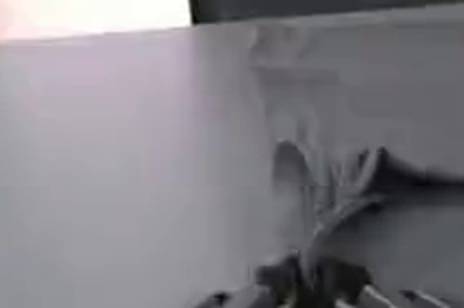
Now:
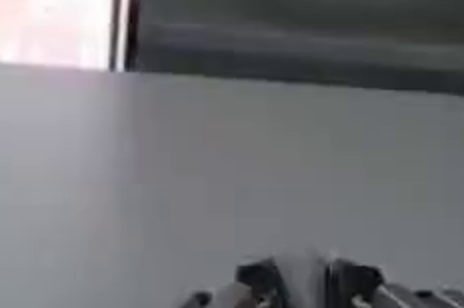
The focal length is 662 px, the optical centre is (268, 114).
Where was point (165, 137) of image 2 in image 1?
[173, 99]
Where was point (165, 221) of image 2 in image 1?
[137, 205]
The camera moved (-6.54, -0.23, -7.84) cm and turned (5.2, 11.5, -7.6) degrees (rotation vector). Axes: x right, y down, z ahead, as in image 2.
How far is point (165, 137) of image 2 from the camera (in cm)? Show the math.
Match in image 1: (173, 99)
Lens distortion: small
Corrected for the turn = (173, 99) rotated by (-5.2, -11.5, 7.6) degrees = (30, 138)
Parallax in x = 30 − 165 = -135 px
Pixels from centre = 30 − 268 = -238 px
Depth = (focal length × move right − pixels from centre × move ahead) ÷ parallax = (662 × (-6.54) − (-238) × (-7.84)) ÷ (-135) = (-4329.48 − 1865.92) ÷ (-135) = -6195.4 ÷ (-135) = 45.9 cm
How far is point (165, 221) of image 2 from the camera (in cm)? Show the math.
Match in image 1: (137, 205)
Lens distortion: small
Corrected for the turn = (137, 205) rotated by (-5.2, -11.5, 7.6) degrees = (-28, 246)
Parallax in x = -28 − 165 = -193 px
Pixels from centre = -28 − 268 = -296 px
Depth = (focal length × move right − pixels from centre × move ahead) ÷ parallax = (662 × (-6.54) − (-296) × (-7.84)) ÷ (-193) = (-4329.48 − 2320.64) ÷ (-193) = -6650.12 ÷ (-193) = 34.5 cm
